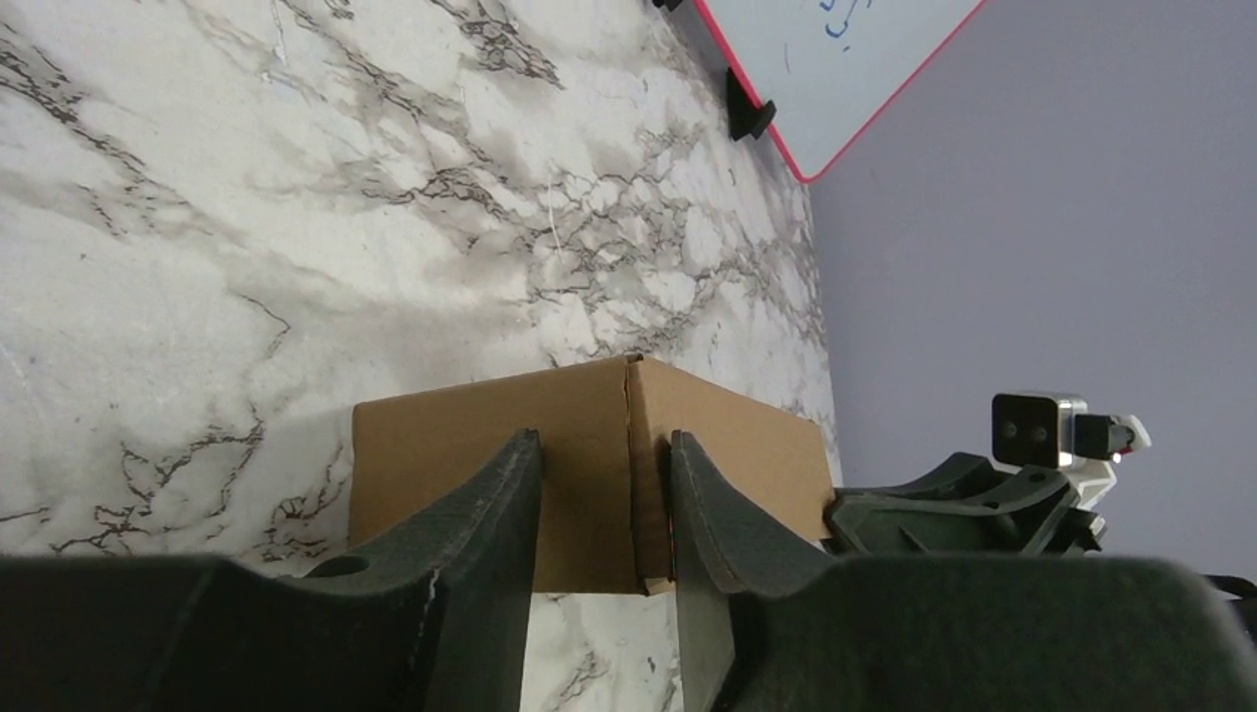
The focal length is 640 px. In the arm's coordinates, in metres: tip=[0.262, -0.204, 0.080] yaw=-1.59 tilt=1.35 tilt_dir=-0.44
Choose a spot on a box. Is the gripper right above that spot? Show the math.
Box: pixel (608, 407)
Going straight down, the gripper lands at: (504, 450)
Offset right in the image ≈ -0.003 m
Offset up in the image ≈ 0.008 m
Image right, in the arm's axes = (cos(yaw), sin(yaw)) = (cos(-1.59), sin(-1.59)) = (-0.019, -1.000)
Image up, in the arm's axes = (-sin(yaw), cos(yaw)) = (1.000, -0.019)
Move = offset right · image right + offset up · image up = -0.003 · (-0.019, -1.000) + 0.008 · (1.000, -0.019) = (0.008, 0.003) m
Target = tip + move = (0.262, -0.204) + (0.008, 0.003) = (0.270, -0.201) m
Length of the move = √(0.008² + 0.003²) = 0.009 m
Lined up (within 0.02 m)? 0.009 < 0.02, so yes
